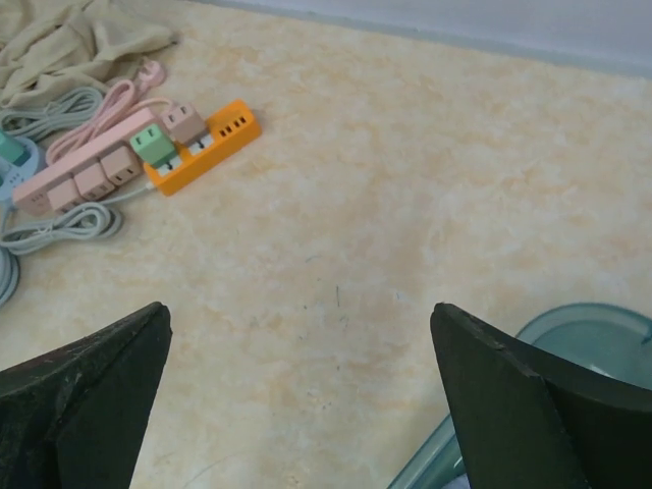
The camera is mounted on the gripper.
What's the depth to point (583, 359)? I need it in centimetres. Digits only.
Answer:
38.6
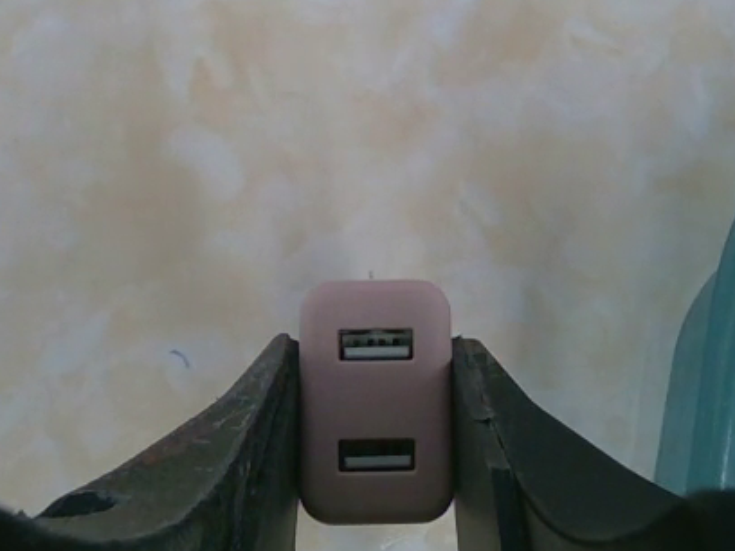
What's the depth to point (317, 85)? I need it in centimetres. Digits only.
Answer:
23.3
